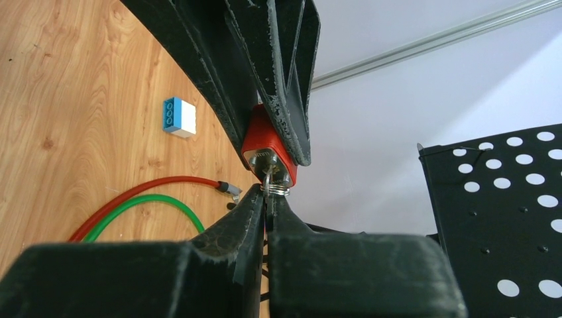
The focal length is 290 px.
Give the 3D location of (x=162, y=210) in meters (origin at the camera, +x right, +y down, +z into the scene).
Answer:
(-0.206, 0.095, 0.507)

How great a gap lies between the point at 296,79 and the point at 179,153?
48.3cm

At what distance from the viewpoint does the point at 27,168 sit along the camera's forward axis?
34.6 cm

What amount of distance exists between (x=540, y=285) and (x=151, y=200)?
57.0 cm

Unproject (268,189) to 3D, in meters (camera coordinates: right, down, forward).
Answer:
(-0.005, 0.014, 0.129)

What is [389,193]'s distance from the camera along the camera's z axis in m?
0.731

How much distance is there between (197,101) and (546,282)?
2.203 feet

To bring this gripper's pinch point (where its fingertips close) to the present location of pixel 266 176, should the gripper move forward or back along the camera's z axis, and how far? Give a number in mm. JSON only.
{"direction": "back", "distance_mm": 20}

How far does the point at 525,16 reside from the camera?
69.5 cm

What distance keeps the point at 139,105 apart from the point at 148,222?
0.686 ft

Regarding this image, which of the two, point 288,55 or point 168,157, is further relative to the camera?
point 168,157

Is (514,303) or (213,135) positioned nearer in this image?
(514,303)

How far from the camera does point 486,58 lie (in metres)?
0.716

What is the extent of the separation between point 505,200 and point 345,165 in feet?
1.326

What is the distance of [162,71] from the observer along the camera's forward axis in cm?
58.3

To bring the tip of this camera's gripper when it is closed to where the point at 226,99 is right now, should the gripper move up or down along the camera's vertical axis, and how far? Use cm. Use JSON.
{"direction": "up", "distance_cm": 4.3}

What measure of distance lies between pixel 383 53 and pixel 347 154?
31.5 cm

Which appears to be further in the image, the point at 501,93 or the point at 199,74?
the point at 501,93

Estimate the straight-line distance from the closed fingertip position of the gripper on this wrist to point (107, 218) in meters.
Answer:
0.364

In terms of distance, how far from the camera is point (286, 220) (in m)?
0.094

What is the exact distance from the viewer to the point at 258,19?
0.097 m

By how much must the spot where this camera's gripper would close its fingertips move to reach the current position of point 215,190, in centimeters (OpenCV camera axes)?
(-13.7, 5.7, 49.7)

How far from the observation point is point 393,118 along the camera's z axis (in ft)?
2.576

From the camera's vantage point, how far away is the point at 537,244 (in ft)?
1.269

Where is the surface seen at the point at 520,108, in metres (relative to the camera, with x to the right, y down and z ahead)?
(0.560, -0.113, 0.649)

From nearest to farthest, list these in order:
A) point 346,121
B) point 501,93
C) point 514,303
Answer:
1. point 514,303
2. point 501,93
3. point 346,121

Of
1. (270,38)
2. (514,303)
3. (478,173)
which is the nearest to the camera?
(270,38)
